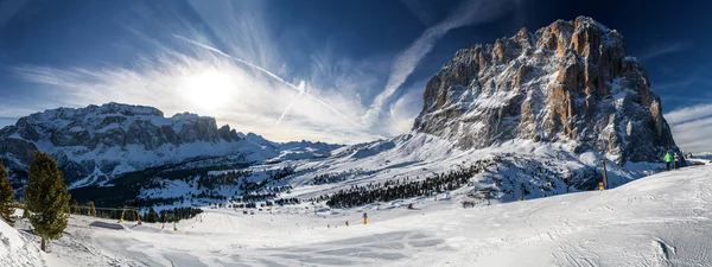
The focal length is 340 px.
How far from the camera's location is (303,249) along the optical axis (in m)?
25.8

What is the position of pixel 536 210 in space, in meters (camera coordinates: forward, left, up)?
(24.66, -13.24, -5.64)

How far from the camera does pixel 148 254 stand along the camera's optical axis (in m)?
27.3

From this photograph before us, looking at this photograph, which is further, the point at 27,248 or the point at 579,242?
the point at 27,248

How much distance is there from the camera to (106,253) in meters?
24.2

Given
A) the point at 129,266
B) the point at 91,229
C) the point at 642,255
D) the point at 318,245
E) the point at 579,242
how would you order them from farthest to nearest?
the point at 91,229
the point at 318,245
the point at 129,266
the point at 579,242
the point at 642,255

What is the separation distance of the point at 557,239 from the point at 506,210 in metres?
13.8

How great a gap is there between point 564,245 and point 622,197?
8861 millimetres

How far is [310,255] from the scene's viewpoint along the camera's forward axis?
2388 cm

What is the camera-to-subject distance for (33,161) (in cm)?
2262

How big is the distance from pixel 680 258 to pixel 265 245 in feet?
91.3

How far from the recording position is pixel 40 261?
17.2 meters

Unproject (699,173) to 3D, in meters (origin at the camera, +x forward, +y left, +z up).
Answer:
(20.66, -21.06, -2.47)

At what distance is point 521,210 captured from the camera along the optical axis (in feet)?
87.4

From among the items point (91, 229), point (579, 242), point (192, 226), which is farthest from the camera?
point (192, 226)

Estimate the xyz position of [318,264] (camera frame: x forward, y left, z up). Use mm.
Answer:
(21859, 2425, -8469)

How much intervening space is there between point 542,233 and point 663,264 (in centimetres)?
648

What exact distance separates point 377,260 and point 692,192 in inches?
645

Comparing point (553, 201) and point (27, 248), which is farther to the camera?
point (553, 201)

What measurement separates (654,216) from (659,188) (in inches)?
251

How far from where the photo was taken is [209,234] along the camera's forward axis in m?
45.7

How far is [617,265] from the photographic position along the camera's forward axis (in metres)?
11.2
